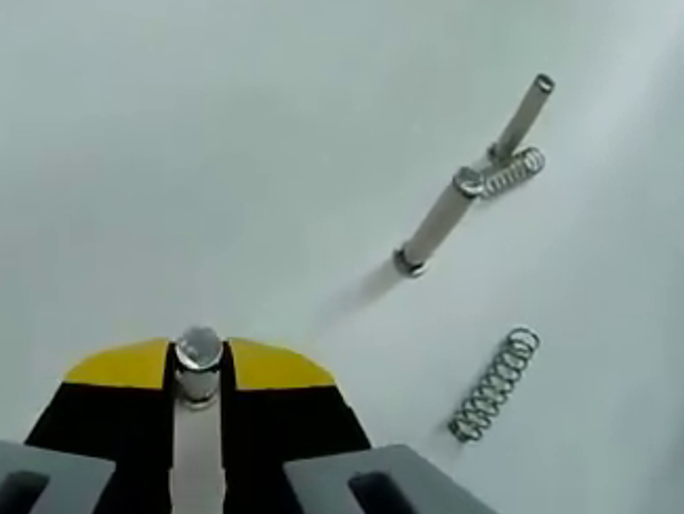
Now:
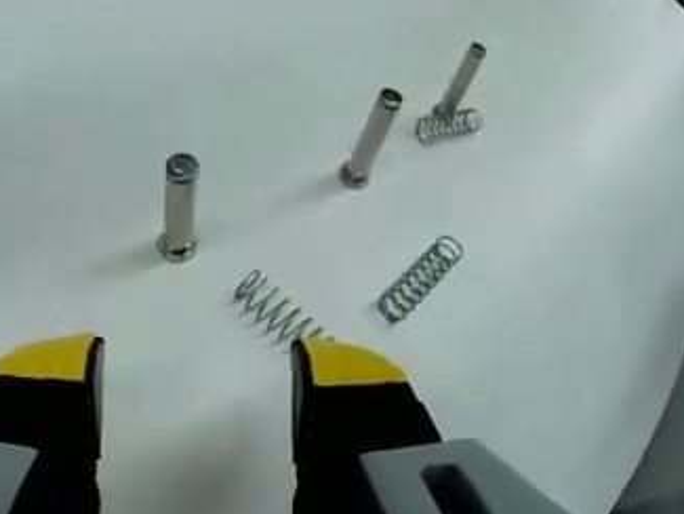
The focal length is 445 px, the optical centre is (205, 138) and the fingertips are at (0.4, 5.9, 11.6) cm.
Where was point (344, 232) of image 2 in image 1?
[408, 333]
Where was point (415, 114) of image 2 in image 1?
[471, 167]
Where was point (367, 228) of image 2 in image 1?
[432, 324]
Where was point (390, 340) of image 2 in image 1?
[460, 463]
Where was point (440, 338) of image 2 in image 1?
[516, 449]
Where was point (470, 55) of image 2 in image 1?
[534, 90]
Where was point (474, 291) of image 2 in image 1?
[550, 384]
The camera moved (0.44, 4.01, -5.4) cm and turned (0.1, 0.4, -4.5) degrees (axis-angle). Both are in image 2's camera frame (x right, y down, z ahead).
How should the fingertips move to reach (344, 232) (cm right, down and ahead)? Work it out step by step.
Match in image 1: (408, 333)
Lens distortion: too large to triangulate
Depth by eye ≈ 20.5 cm
Right of the camera ≈ 6.7 cm
Down from the camera ≈ 4.5 cm
From the fingertips = (right, down, depth) − fingertips = (6.7, 4.5, 20.5) − (0.4, 5.9, 11.6) = (6.3, -1.4, 8.9) cm
Between the fingers? no
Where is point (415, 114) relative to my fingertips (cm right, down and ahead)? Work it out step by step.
Match in image 1: (471, 167)
Lens distortion: too large to triangulate
Depth by eye ≈ 26.8 cm
Right of the camera ≈ 13.7 cm
Down from the camera ≈ -1.6 cm
From the fingertips = (right, down, depth) − fingertips = (13.7, -1.6, 26.8) − (0.4, 5.9, 11.6) = (13.3, -7.5, 15.2) cm
Between the fingers? no
